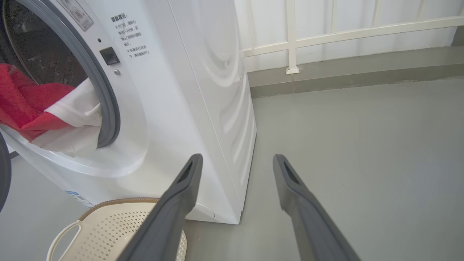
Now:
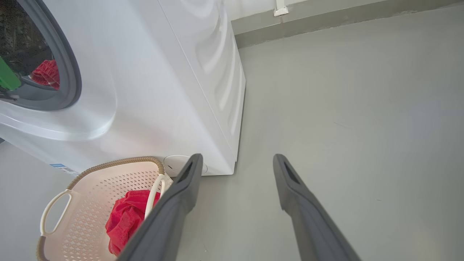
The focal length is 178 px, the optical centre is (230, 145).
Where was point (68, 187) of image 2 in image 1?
[79, 219]
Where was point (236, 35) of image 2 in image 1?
[251, 88]
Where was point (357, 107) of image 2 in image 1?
[363, 166]
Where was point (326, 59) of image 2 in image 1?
[332, 117]
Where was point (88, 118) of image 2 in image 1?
[117, 158]
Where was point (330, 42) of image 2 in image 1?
[337, 102]
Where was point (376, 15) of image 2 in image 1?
[379, 81]
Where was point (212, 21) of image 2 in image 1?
[235, 84]
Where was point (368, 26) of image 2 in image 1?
[372, 90]
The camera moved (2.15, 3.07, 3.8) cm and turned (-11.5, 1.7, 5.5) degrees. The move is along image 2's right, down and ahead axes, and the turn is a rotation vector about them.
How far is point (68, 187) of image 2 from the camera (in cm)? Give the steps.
Same point in image 1: (79, 219)
Lens distortion: too large to triangulate
Depth by eye ≈ 46.2 cm
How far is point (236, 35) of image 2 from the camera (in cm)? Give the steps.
Same point in image 1: (251, 88)
Lens distortion: small
With the camera's turn undone = (251, 88) rotated by (11.5, -1.7, -5.5) degrees = (239, 44)
Shift in y = 44 - 35 = 9 px, too small to triangulate
Depth by eye ≈ 93.2 cm
